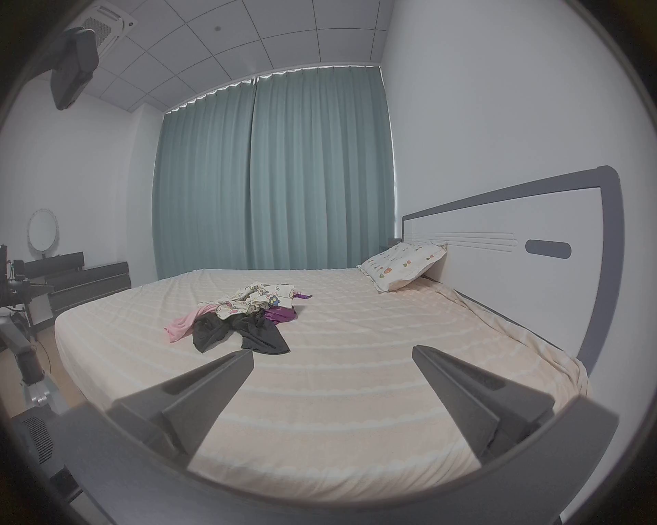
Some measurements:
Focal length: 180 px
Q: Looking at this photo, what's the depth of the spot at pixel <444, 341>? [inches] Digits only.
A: 16
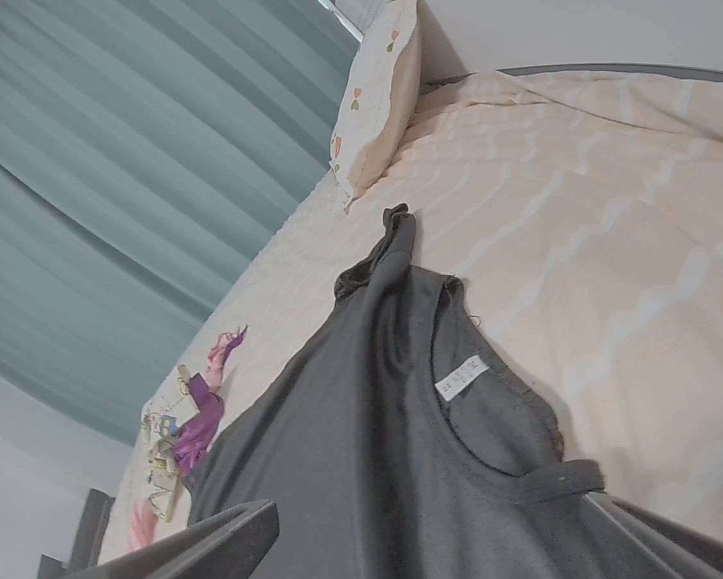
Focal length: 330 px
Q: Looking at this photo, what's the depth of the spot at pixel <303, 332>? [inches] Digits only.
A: 18
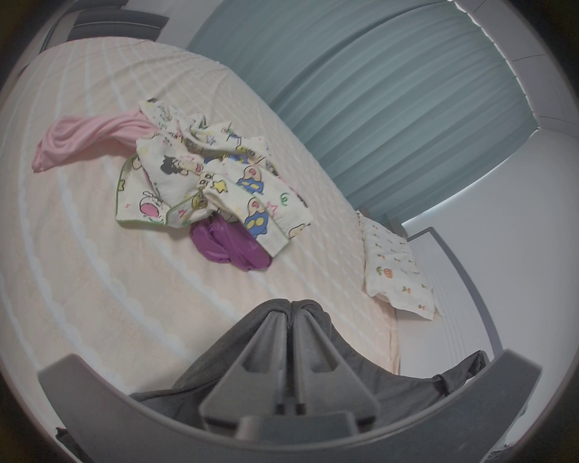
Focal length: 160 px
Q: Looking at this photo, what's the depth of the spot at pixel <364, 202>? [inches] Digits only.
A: 55
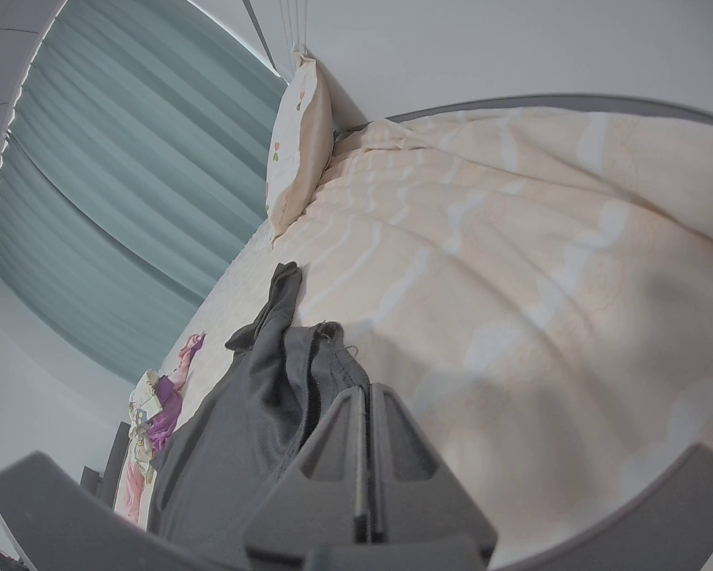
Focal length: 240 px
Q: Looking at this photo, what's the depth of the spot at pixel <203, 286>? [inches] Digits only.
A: 64
